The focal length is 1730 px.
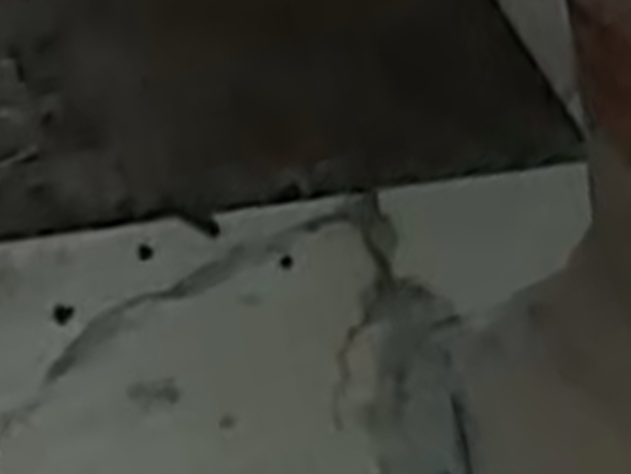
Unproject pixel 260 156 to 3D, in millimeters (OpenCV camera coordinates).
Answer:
(-32, -48, 1048)

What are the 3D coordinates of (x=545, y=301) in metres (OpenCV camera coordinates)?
(0.114, 0.032, 0.855)

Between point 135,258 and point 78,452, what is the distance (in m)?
0.14

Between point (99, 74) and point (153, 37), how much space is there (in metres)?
0.07

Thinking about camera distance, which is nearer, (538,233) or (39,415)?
(39,415)

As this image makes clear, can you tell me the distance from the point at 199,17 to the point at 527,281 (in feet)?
1.33

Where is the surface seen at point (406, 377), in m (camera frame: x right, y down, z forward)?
(0.042, 0.065, 0.808)

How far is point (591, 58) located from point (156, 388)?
0.25 meters

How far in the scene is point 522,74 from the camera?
1.08 m

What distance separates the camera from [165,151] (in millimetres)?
1038

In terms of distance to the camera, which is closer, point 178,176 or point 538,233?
point 538,233

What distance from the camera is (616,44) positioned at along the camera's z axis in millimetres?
752

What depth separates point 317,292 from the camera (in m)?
0.85

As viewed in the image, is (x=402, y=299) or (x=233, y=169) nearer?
(x=402, y=299)

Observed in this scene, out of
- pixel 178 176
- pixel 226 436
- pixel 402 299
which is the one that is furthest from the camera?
pixel 178 176

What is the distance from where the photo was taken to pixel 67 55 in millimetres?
1115

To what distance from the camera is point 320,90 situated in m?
1.05

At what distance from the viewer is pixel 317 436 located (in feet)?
2.56

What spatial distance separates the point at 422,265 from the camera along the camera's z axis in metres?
0.90

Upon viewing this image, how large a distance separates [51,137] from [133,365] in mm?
270

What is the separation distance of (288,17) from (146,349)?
0.49 meters

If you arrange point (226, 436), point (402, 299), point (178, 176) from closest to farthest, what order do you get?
point (226, 436)
point (402, 299)
point (178, 176)

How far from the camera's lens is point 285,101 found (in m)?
1.04
